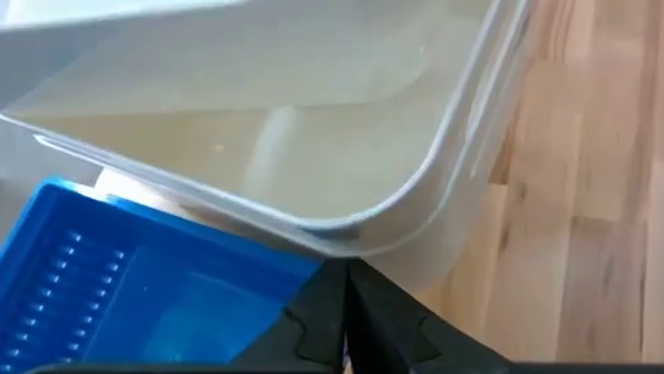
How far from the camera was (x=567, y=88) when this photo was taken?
35.3 centimetres

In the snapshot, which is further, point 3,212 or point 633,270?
point 3,212

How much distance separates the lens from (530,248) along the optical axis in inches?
12.31

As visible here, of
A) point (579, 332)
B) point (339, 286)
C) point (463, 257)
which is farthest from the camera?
point (463, 257)

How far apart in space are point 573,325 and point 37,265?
1.042 ft

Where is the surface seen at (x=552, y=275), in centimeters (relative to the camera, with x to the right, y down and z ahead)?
(15.3, 6.2, 30.0)

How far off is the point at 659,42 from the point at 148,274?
40.3 cm

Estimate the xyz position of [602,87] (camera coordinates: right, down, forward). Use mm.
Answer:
(210, -77, 343)

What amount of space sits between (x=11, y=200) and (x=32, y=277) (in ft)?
7.664

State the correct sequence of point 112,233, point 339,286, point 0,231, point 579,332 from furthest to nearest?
point 0,231 > point 579,332 > point 112,233 > point 339,286

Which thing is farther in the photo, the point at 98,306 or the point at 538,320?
the point at 538,320

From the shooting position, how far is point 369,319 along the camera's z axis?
0.246ft

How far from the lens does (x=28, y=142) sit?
217.0cm

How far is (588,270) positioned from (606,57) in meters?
0.176

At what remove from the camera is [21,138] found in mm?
2204

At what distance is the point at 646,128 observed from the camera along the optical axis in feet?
1.046

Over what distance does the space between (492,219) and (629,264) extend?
0.090 metres

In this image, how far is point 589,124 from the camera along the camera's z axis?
0.335 metres

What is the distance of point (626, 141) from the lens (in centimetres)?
32.0

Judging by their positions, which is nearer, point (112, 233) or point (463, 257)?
point (112, 233)

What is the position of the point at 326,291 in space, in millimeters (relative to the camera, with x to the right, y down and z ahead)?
(-1, 20, 81)

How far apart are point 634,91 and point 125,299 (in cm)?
38.1

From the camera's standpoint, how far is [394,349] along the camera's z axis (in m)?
0.063
